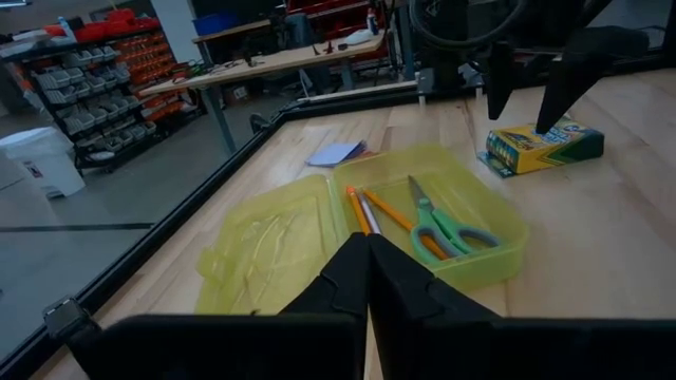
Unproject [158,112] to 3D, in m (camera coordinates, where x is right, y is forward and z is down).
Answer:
(-2.598, 4.867, -1.154)

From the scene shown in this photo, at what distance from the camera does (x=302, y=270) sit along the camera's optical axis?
0.330 metres

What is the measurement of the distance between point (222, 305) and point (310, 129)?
0.466 meters

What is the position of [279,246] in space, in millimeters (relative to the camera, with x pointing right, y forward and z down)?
(-67, 374, 59)

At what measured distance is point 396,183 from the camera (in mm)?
438

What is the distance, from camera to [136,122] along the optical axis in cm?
458.9

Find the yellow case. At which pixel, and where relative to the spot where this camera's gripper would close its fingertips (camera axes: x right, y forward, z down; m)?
(486, 204), offset (0.130, 0.216, -0.008)

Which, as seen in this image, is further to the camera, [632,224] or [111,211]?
[111,211]

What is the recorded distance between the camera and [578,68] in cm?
32.0

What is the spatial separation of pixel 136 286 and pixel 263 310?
0.580ft

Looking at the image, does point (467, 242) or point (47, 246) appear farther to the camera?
point (47, 246)

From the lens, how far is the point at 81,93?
12.874 feet

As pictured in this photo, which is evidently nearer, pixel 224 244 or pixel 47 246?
pixel 224 244

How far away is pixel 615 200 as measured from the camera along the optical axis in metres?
0.324

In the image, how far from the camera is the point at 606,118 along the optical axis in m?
0.469

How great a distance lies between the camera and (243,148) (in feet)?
2.173

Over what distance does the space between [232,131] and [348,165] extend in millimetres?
3676

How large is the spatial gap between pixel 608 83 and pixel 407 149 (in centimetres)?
40.7
